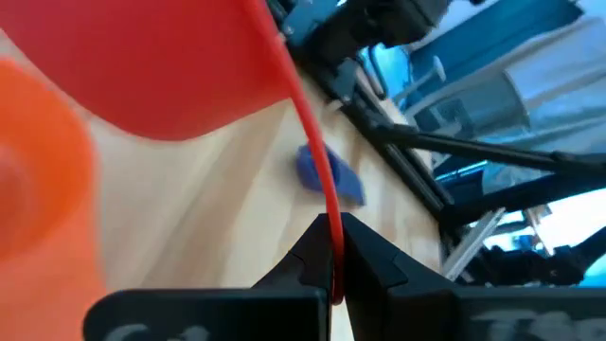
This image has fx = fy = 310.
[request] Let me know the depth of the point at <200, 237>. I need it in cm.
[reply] 21 cm
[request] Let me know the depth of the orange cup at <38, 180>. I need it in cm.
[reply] 15 cm
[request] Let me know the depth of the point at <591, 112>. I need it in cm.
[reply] 200 cm
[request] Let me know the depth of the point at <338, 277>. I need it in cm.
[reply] 9 cm
